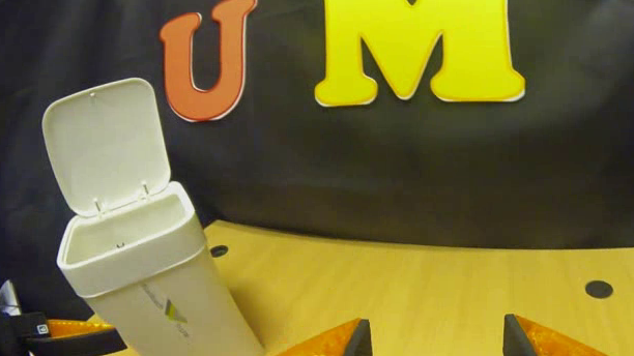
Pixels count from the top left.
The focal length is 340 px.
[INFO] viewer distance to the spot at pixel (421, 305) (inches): 20
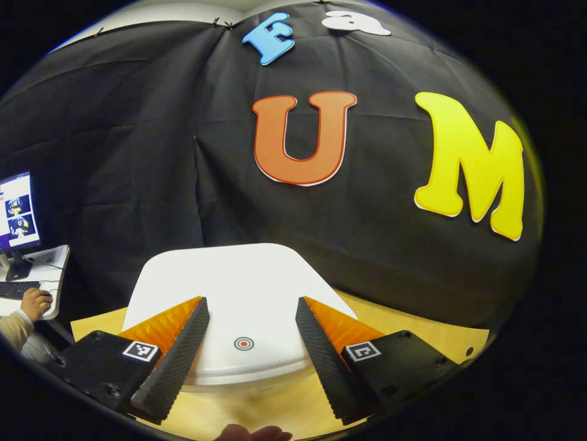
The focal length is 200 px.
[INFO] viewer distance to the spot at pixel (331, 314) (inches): 5
